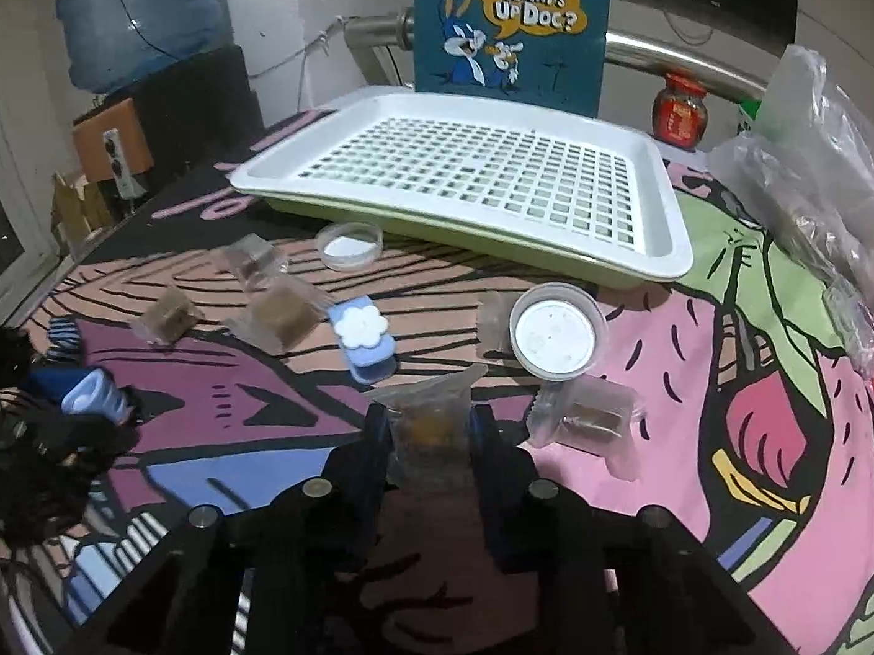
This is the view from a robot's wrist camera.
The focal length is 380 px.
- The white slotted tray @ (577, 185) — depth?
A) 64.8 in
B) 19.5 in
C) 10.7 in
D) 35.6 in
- C
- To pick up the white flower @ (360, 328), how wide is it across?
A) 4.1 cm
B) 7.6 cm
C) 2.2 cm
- C
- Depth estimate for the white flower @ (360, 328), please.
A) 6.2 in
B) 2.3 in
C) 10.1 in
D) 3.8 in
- A
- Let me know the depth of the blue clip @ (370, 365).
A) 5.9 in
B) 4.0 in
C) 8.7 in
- A
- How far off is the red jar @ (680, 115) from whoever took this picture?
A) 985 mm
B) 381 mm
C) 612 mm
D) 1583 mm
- B
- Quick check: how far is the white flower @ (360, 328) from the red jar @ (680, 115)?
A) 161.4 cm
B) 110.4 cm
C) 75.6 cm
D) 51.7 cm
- D
